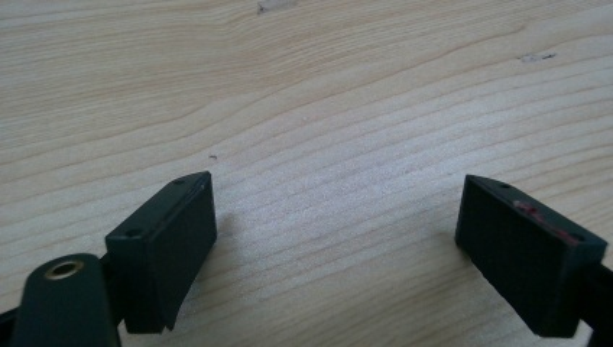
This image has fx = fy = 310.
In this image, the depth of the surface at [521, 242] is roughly 7.0 centimeters.
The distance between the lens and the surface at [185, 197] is 7.6 centimeters.
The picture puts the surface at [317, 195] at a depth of 11.6 centimeters.
